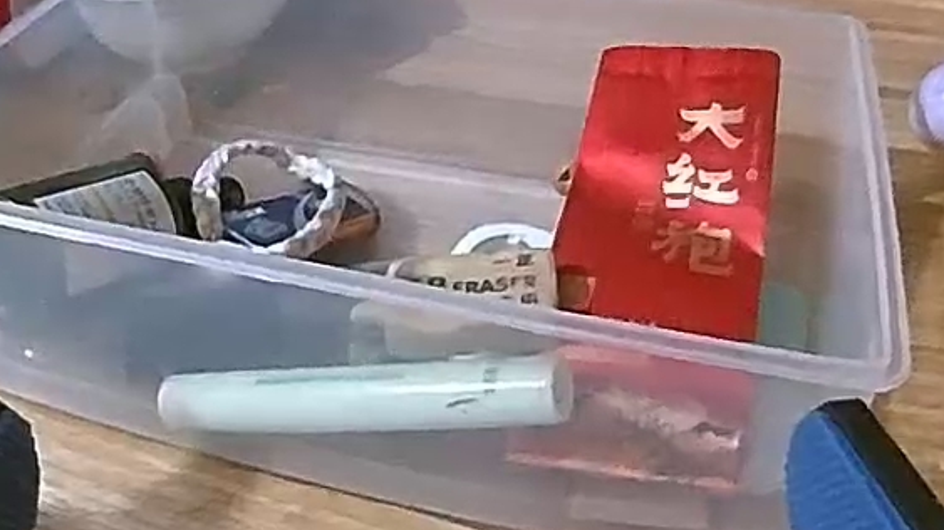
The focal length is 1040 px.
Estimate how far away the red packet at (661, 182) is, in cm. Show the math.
Physical size ≈ 5.4 cm
Opposite edges: (573, 170), (769, 197)
Size in the image = √((769 − 573)² + (197 − 170)²) = 198 px
Distance = focal length × physical size ÷ size in the image = 1040 × 5.4 ÷ 198 = 28.4 cm
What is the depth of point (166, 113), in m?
0.386
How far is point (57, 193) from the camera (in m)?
0.270
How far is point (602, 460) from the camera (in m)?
0.212
